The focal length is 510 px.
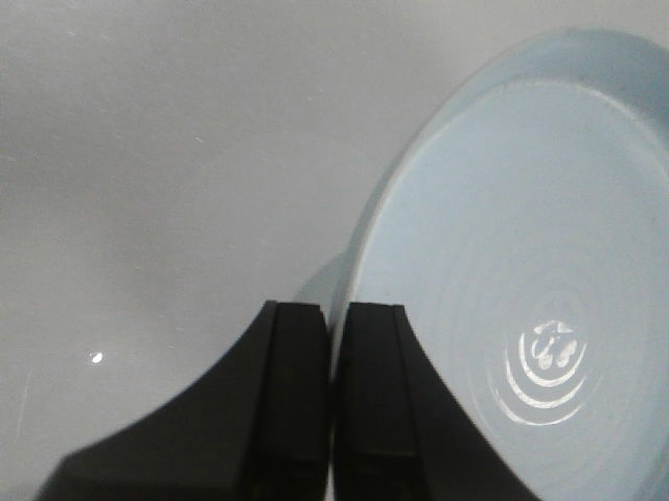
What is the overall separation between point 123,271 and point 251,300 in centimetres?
5.1

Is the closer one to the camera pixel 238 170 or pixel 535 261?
pixel 535 261

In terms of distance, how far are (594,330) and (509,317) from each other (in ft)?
0.120

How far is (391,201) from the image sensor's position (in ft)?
0.450

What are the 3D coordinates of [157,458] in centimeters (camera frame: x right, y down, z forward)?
(-2.2, 2.9, 6.4)

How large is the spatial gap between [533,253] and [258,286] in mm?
110

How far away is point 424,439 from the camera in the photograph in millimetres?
74

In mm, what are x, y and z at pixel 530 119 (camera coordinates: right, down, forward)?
(59, -33, 156)

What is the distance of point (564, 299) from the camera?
16.4 cm

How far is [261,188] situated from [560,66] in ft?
0.389

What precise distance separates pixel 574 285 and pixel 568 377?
0.030 m

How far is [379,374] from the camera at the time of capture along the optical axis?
0.089 m

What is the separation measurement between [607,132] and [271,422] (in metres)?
0.148

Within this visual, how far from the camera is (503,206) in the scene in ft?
0.499

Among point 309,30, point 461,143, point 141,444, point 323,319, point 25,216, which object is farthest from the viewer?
point 309,30

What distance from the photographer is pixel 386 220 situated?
13.7 centimetres

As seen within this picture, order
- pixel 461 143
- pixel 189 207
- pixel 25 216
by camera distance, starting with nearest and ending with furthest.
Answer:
pixel 461 143
pixel 25 216
pixel 189 207

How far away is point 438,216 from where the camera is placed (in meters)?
0.143

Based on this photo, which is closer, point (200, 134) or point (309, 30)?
point (200, 134)

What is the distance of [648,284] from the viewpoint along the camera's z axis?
181mm

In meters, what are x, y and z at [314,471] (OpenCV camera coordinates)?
(-0.003, 0.033, 0.071)

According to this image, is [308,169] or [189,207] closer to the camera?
[189,207]

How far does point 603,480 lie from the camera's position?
0.178 meters
